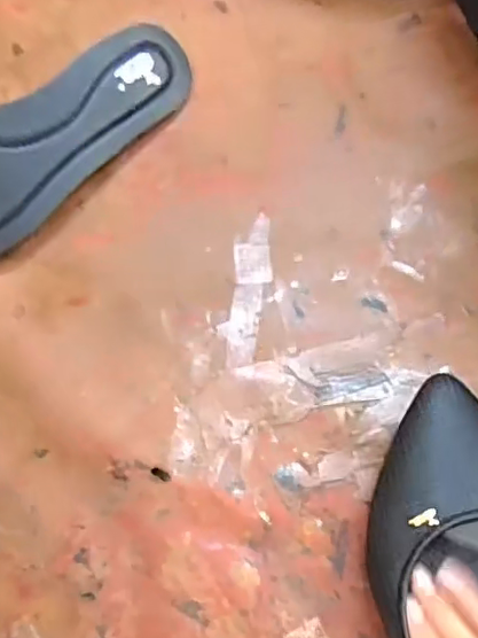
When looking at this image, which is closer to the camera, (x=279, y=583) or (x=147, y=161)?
(x=279, y=583)

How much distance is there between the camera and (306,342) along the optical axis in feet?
1.326

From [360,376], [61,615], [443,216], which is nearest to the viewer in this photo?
[61,615]

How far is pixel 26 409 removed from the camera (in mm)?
383

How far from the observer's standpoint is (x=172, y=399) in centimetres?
38.4

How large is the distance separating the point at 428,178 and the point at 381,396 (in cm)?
15.7

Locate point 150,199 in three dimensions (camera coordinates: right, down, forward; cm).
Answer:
(-5.7, -7.2, 44.3)

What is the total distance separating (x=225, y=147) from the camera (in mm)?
461

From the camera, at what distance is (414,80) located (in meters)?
0.483

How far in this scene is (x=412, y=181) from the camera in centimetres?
45.5

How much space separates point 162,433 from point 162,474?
0.024m

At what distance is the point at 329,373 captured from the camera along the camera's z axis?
1.299 ft

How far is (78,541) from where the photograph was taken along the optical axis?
352 millimetres

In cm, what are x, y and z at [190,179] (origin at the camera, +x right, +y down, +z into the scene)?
(-3.1, -8.6, 45.1)

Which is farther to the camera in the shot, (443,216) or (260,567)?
(443,216)

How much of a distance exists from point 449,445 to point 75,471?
0.212 meters

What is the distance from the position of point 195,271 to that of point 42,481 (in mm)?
159

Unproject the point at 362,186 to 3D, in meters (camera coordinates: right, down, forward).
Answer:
(0.081, -0.082, 0.449)

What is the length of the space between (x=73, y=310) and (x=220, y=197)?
11.9 cm

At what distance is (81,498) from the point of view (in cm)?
36.1

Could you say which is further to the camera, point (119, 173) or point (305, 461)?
point (119, 173)

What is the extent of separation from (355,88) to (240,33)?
8.8cm

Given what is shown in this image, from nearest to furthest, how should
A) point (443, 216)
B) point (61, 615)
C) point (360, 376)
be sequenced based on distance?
point (61, 615) < point (360, 376) < point (443, 216)
